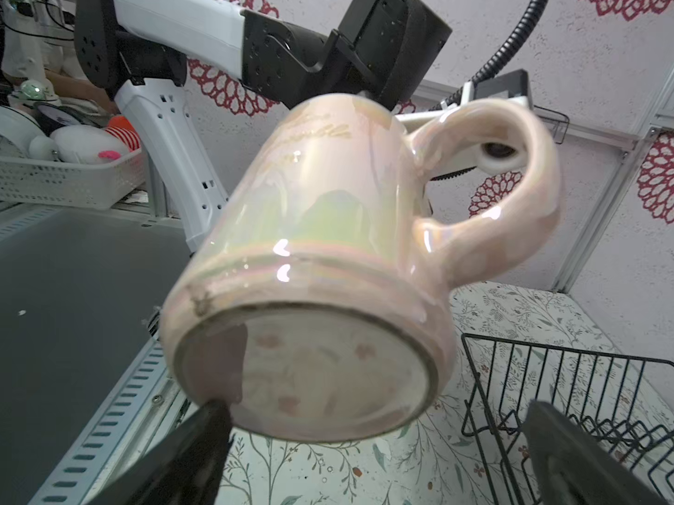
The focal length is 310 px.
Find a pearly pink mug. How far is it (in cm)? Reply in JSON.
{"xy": [306, 320], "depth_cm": 7.1}
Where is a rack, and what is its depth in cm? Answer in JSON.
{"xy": [673, 455], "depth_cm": 46.0}
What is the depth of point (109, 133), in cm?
67.3
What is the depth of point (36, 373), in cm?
36.2
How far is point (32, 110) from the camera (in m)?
0.634
